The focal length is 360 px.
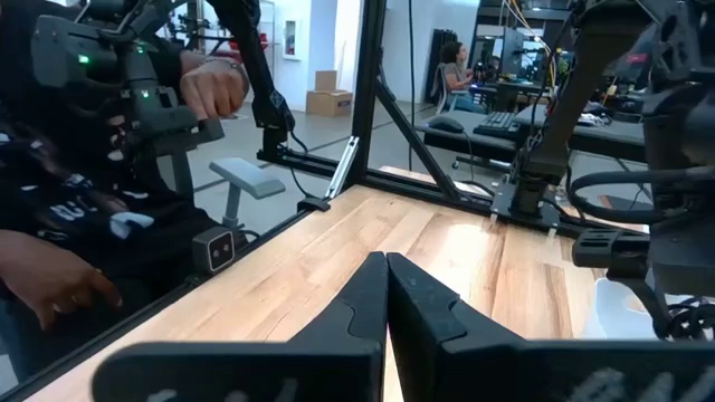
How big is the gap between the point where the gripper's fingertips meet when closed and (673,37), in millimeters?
294

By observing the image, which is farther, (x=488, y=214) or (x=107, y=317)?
(x=488, y=214)

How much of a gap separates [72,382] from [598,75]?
0.702 metres

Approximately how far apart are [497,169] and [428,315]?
3.784 feet

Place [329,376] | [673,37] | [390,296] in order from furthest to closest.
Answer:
[673,37], [390,296], [329,376]

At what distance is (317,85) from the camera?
16.129 ft

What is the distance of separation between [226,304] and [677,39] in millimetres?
465

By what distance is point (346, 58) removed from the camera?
497.7 centimetres

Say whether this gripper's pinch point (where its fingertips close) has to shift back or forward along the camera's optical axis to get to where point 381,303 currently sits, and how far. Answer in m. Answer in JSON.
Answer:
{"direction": "back", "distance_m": 0.037}

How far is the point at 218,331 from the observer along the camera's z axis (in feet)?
1.220

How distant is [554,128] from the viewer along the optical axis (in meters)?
0.595

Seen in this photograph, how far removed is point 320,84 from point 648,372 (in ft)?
16.977

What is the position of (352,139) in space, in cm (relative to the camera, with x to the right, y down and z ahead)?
(-0.4, -13.7, 78.1)

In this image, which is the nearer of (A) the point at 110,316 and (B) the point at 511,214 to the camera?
(A) the point at 110,316

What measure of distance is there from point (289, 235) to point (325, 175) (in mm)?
302

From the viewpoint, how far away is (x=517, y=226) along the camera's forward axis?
699 mm

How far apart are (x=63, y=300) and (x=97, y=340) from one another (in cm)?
6.7

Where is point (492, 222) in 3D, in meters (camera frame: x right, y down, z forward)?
(0.267, 0.039, 0.702)

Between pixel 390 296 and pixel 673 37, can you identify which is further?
pixel 673 37

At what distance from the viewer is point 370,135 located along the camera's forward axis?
782mm

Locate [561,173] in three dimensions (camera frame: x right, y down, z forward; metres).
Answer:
(0.371, -0.052, 0.646)

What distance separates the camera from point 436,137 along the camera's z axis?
1.175m

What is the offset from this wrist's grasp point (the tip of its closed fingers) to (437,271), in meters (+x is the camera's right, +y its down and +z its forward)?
(0.109, 0.081, 0.414)

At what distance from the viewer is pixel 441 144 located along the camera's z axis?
1175mm

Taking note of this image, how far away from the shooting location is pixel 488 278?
0.519 m

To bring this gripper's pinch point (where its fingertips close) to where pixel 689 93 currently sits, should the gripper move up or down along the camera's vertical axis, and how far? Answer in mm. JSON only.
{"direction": "up", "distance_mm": 93}

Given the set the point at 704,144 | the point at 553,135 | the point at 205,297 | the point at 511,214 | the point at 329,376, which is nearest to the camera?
the point at 329,376
